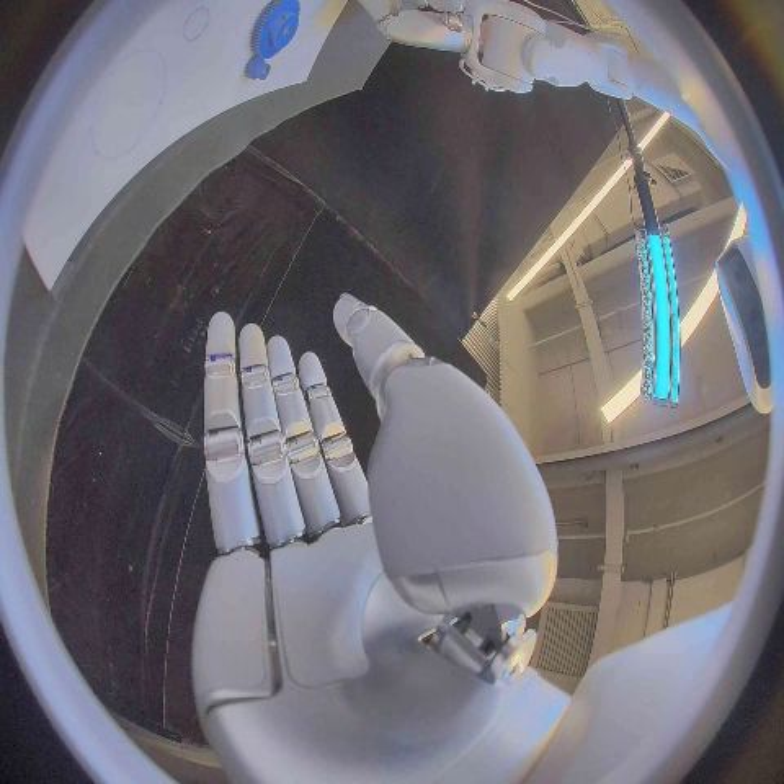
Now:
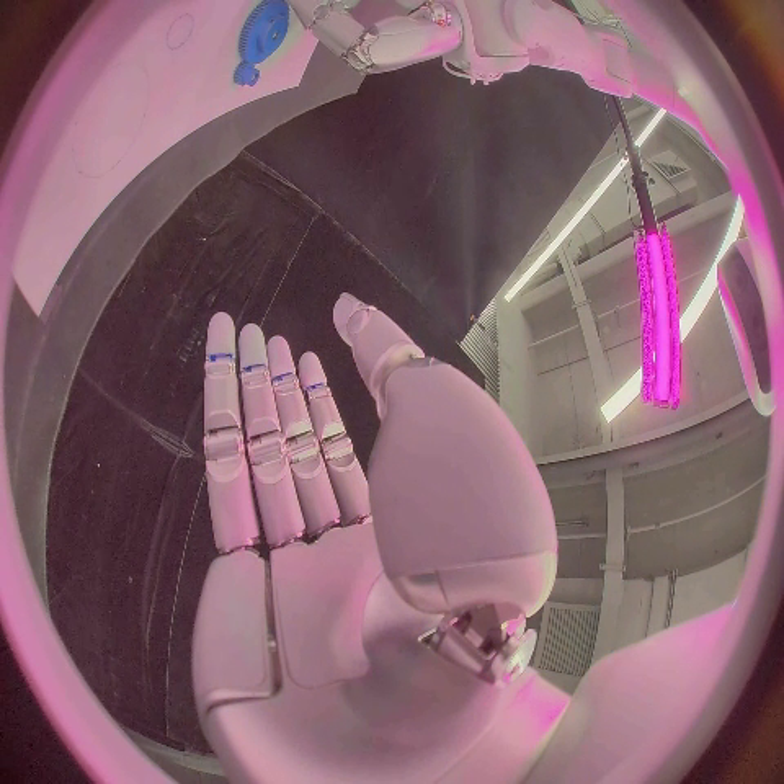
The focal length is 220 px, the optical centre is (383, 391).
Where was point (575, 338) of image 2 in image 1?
[577, 339]
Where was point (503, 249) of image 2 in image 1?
[506, 247]
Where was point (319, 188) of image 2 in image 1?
[323, 184]
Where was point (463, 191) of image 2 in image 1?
[466, 190]
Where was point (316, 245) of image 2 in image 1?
[319, 240]
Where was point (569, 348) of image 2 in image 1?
[570, 349]
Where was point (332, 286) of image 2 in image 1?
[334, 284]
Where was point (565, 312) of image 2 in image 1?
[567, 313]
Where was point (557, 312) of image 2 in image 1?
[559, 312]
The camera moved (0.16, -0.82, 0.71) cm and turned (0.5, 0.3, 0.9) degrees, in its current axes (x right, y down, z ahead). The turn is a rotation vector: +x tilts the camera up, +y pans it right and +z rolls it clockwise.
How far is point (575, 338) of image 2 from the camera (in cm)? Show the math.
Match in image 1: (577, 339)
Lens distortion: too large to triangulate
Depth by eye ≈ 208.6 cm
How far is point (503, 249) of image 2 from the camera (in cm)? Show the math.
Match in image 1: (506, 247)
Lens distortion: too large to triangulate
Depth by eye ≈ 85.1 cm
